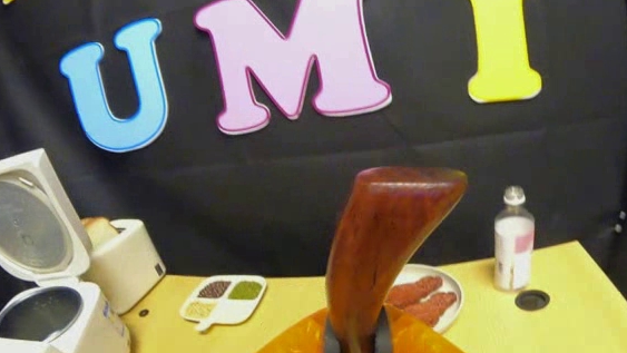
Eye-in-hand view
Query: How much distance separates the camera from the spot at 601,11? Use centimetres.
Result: From the viewpoint of this photo, the spot at 601,11 is 48.1 centimetres away.
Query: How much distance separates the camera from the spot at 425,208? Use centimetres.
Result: From the viewpoint of this photo, the spot at 425,208 is 9.1 centimetres away.
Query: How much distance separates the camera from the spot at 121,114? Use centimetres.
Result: From the viewpoint of this photo, the spot at 121,114 is 74.3 centimetres away.
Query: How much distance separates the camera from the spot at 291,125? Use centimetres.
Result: From the viewpoint of this photo, the spot at 291,125 is 69.1 centimetres away.
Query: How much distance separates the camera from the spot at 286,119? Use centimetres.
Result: From the viewpoint of this photo, the spot at 286,119 is 68.9 centimetres away.
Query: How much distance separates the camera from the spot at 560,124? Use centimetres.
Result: From the viewpoint of this photo, the spot at 560,124 is 58.9 centimetres away.
